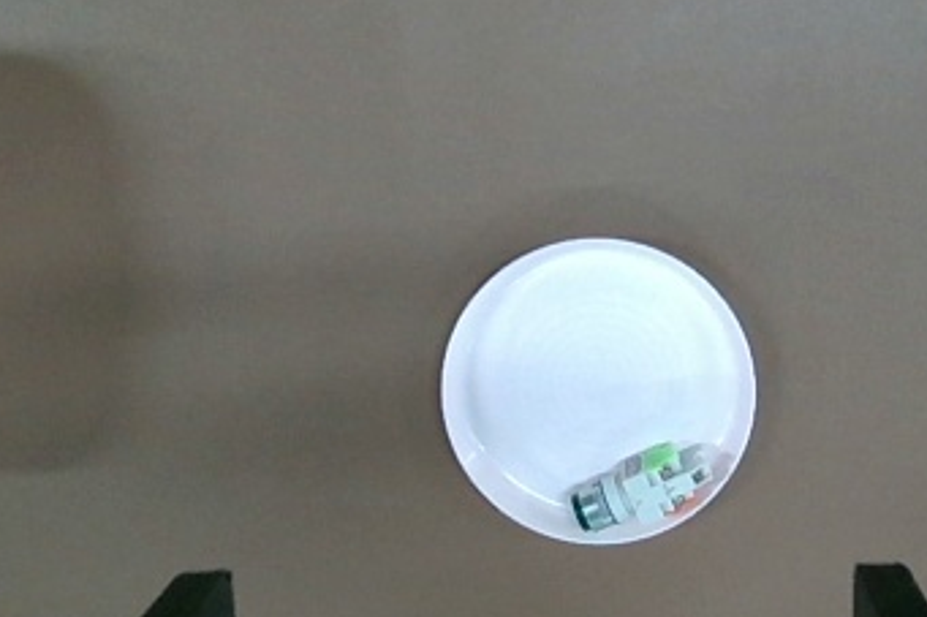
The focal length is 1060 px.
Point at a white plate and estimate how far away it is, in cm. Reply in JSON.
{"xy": [593, 351], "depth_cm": 63.0}
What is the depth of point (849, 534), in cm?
63.9
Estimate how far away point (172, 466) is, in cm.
64.1
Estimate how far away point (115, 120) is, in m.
0.620
